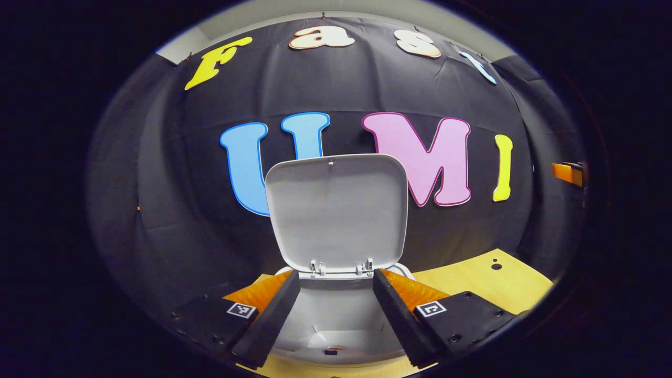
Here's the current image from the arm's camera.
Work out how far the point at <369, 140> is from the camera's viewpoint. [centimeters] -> 41.2 centimeters.
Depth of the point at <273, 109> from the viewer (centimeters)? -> 39.2 centimeters.
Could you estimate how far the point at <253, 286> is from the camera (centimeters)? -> 9.7 centimeters.
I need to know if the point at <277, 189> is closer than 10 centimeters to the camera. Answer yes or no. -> No.
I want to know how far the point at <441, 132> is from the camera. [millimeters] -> 388 millimeters.
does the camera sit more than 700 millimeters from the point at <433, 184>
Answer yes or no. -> No.
